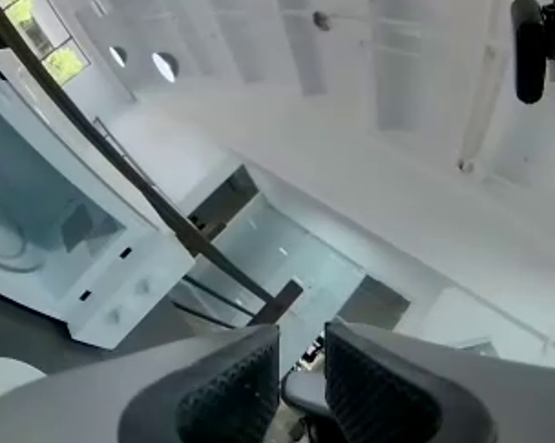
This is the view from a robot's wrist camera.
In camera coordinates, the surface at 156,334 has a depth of 0.76 metres.
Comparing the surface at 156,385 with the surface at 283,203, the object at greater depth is the surface at 283,203.
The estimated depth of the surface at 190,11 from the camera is 3.50 metres.
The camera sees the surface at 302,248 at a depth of 4.91 metres.
